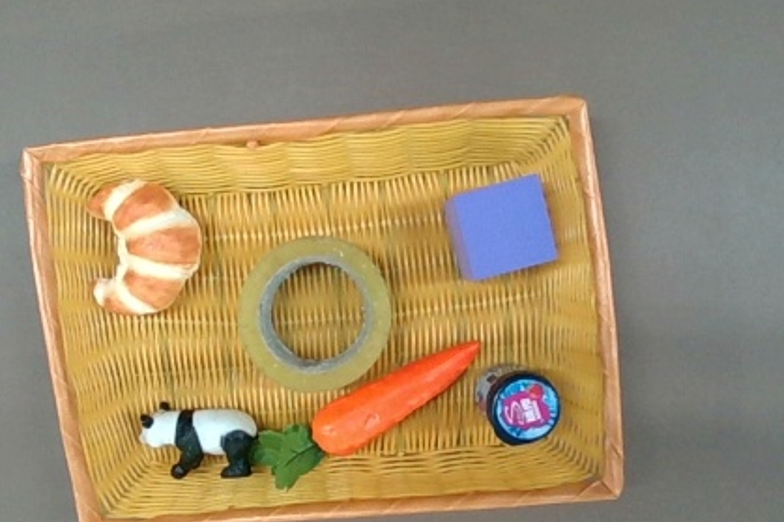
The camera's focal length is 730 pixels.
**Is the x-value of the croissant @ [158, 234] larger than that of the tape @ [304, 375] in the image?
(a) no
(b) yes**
(a) no

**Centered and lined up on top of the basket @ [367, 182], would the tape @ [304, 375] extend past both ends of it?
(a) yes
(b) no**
(b) no

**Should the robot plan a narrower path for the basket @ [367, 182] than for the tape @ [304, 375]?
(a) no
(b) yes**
(a) no

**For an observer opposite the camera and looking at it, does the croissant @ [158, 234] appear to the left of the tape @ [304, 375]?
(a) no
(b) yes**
(a) no

